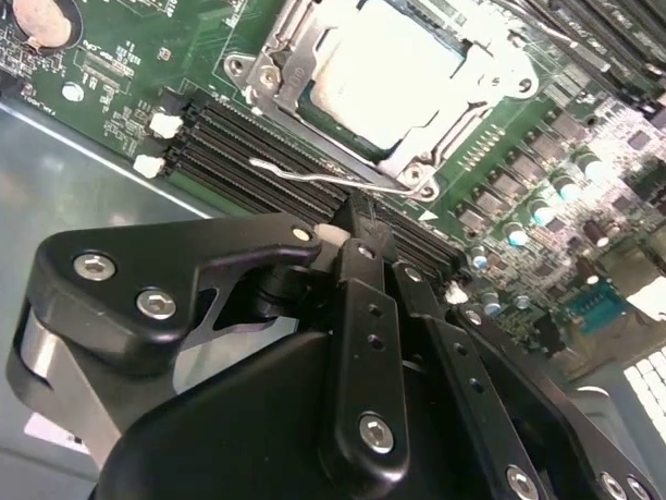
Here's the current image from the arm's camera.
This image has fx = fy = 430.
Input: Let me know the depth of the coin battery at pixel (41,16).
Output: 15.1 cm
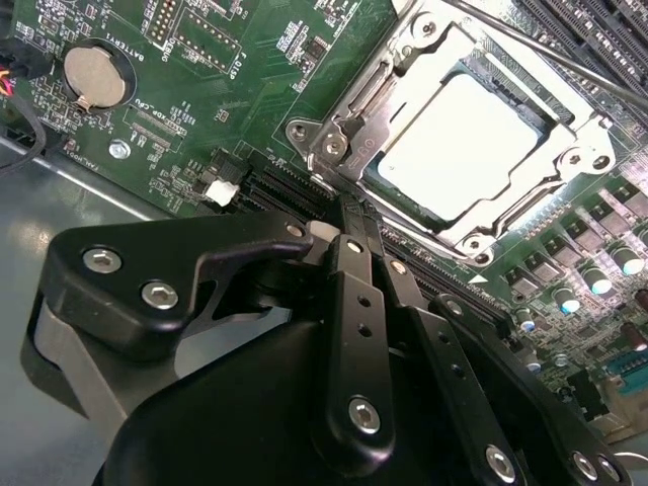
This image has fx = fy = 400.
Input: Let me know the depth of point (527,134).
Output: 13.2 cm
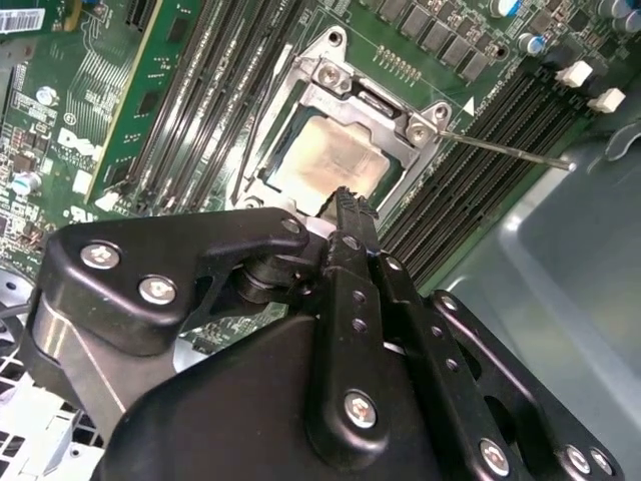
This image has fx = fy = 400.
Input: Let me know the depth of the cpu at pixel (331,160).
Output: 17.8 cm
